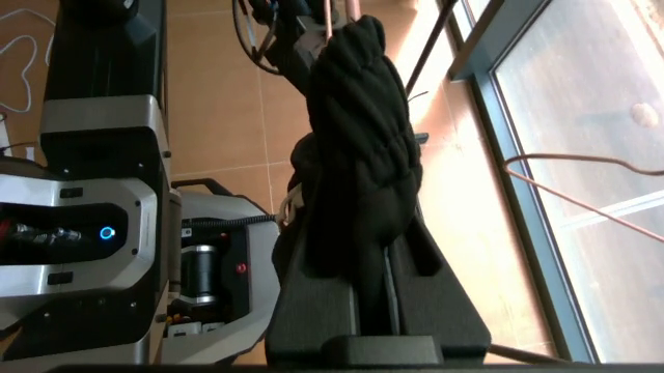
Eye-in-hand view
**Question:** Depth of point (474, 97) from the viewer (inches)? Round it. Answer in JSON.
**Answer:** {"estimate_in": 59}

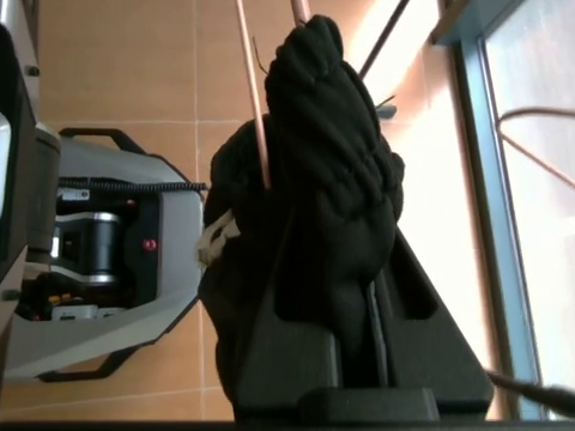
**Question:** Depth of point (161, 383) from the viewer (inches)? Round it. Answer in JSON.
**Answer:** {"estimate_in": 46}

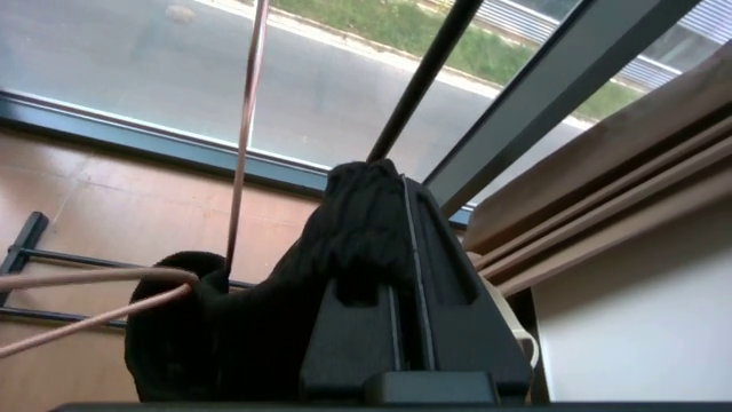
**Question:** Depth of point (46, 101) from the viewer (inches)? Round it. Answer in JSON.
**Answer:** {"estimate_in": 47}

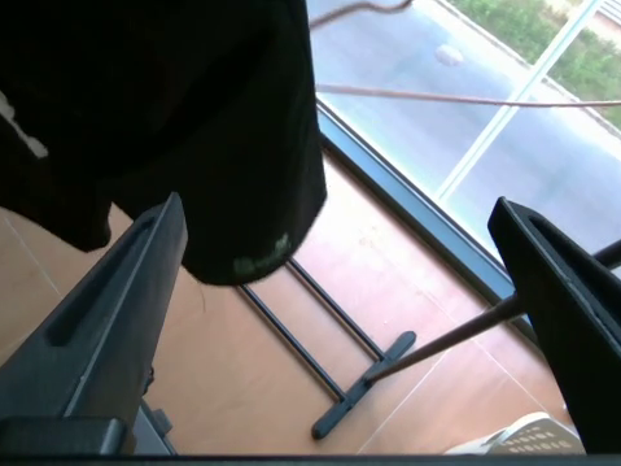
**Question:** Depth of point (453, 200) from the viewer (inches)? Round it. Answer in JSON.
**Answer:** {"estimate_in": 57}

